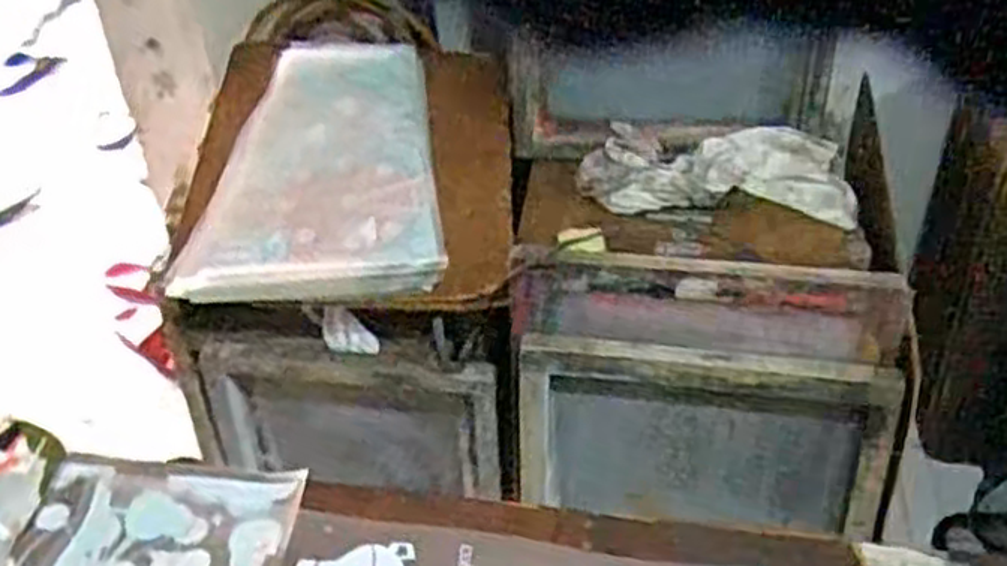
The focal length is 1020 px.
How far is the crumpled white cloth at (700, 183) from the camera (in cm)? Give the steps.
Opposite edges: (576, 176), (856, 195)
True size ≈ 41.1 cm
Apparent size = √((856 - 576)² + (195 - 176)²) = 281 px
Distance = focal length × true size / apparent size = 1020 × 41.1 / 281 = 149.2 cm
